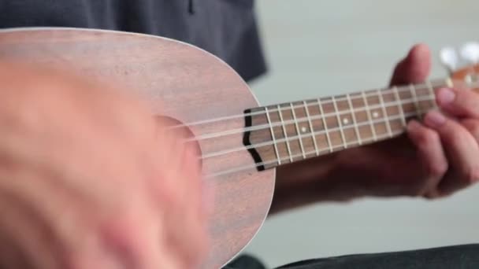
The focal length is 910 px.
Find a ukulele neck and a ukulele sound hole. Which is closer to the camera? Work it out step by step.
Ukulele neck: pixel (334, 122), depth ≈ 82.2 cm
Ukulele sound hole: pixel (180, 132), depth ≈ 71.5 cm
Comparison: 71.5 < 82.2
Closer to the camera: ukulele sound hole
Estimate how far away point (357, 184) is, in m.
0.948
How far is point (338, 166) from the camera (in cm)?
94.9
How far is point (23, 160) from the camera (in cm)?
50.7
